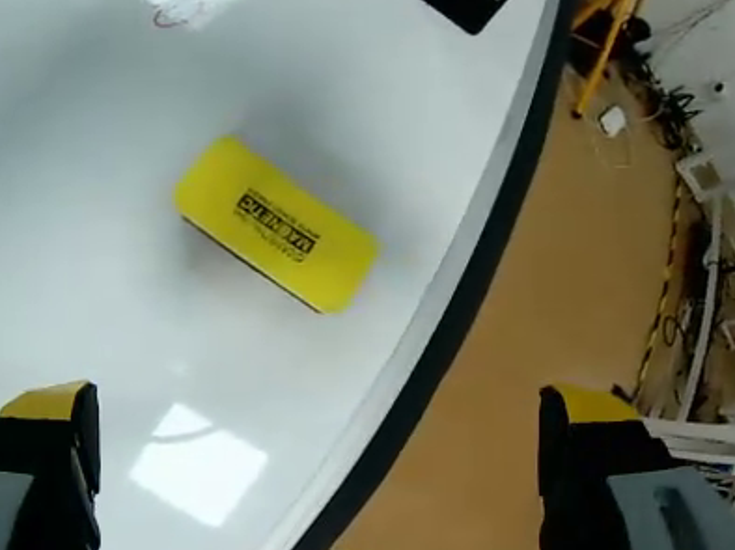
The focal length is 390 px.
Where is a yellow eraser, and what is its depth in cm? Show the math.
Pixel: (232, 194)
Edges: (193, 165), (359, 286)
Size in the image = √((359 - 193)² + (286 - 165)²) = 205 px
Real size ≈ 10.9 cm
Distance = focal length · real size / size in the image = 390 · 10.9 / 205 = 20.7 cm
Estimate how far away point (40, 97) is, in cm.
21.5
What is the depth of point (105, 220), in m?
0.21
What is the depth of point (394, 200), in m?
0.25
